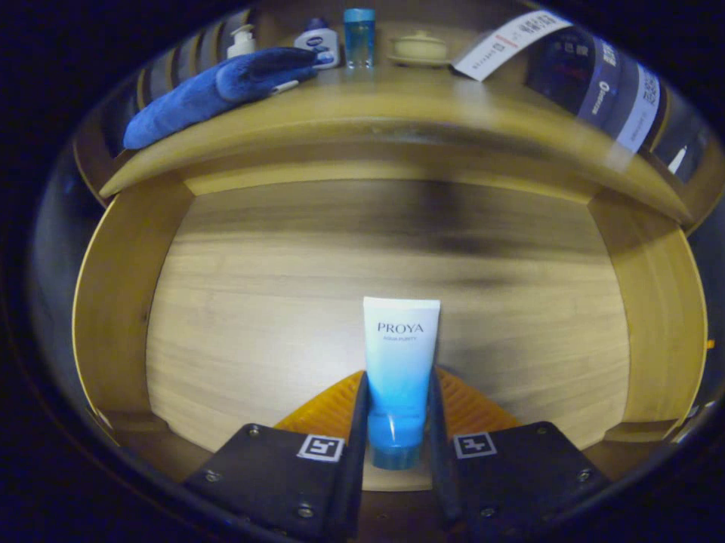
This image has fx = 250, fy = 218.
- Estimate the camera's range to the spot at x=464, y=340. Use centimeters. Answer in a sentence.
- The camera is separated from the spot at x=464, y=340 by 14.8 cm.
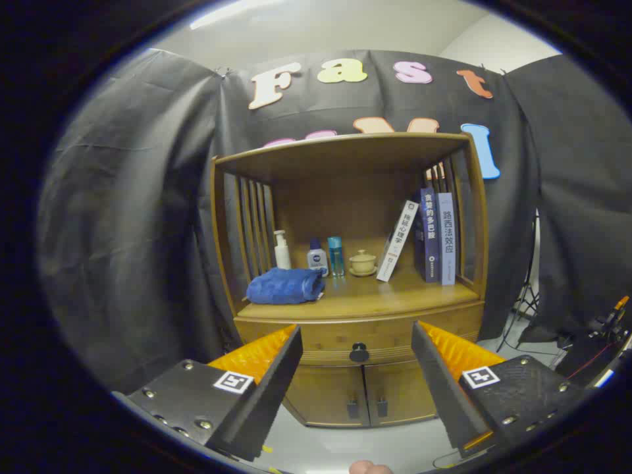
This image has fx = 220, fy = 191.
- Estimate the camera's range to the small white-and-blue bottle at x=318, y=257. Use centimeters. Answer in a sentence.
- The camera is separated from the small white-and-blue bottle at x=318, y=257 by 67.6 cm.
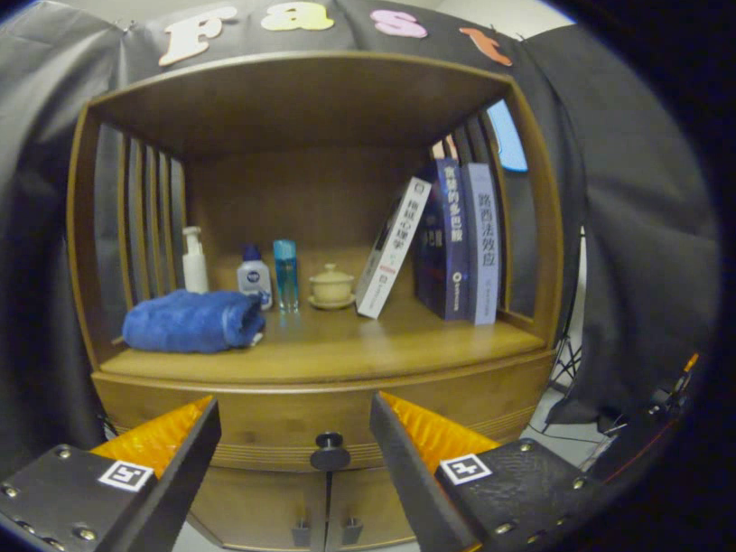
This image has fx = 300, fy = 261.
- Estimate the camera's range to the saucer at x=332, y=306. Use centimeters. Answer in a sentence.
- The camera is separated from the saucer at x=332, y=306 by 50.4 cm.
